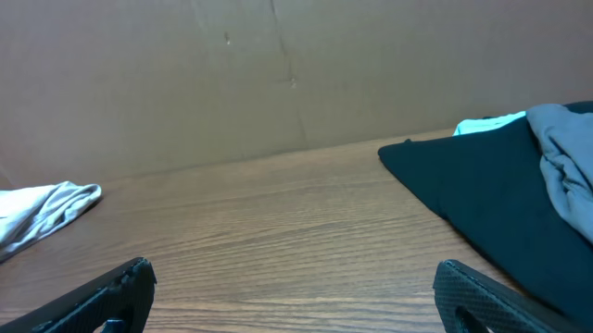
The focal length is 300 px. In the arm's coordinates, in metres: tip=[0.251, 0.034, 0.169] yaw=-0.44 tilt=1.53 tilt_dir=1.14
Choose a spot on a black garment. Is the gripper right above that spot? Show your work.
Black garment: pixel (470, 174)
Spot straight below the gripper: below the picture
Gap right in the picture ≈ 0.205 m
Gap up in the picture ≈ 0.291 m
Picture right, in the arm's axes = (cos(yaw), sin(yaw)) = (cos(-0.44), sin(-0.44)) = (0.905, -0.426)
Picture up, in the arm's axes = (-sin(yaw), cos(yaw)) = (0.426, 0.905)
Move = gap right · picture right + gap up · picture up = 0.205 · (0.905, -0.426) + 0.291 · (0.426, 0.905) = (0.309, 0.176) m
Target = tip + move = (0.251, 0.034) + (0.309, 0.176) = (0.560, 0.210) m
Length of the move = √(0.309² + 0.176²) = 0.356 m
Lined up (within 0.02 m)? 0.356 ≥ 0.02, so no
